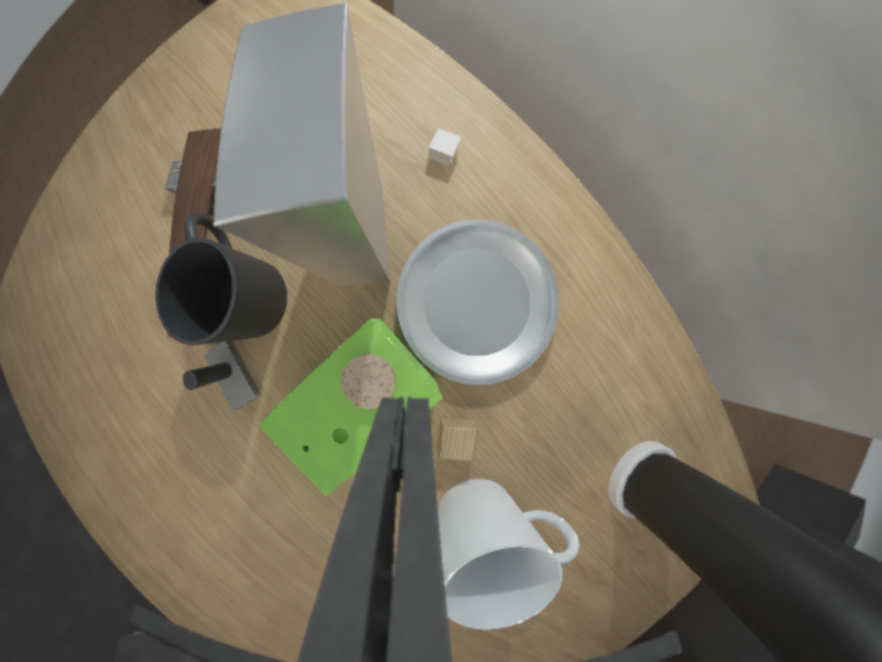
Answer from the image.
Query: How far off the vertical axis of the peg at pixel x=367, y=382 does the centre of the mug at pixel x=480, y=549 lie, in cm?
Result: ~17 cm
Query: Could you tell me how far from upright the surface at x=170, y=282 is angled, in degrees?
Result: ~0°
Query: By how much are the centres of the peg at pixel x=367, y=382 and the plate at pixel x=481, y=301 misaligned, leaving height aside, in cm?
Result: ~10 cm
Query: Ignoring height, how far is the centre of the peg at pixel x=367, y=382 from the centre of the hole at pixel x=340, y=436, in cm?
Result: ~5 cm
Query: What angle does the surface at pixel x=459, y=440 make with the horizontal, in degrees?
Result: ~0°
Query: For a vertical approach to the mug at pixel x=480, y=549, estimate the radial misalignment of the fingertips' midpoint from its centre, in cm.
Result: ~17 cm
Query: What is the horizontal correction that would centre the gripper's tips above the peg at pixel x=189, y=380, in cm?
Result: ~17 cm
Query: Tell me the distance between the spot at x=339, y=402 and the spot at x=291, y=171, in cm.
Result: ~17 cm
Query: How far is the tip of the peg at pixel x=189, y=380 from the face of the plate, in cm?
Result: ~6 cm
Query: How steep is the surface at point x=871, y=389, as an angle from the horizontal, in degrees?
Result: ~90°
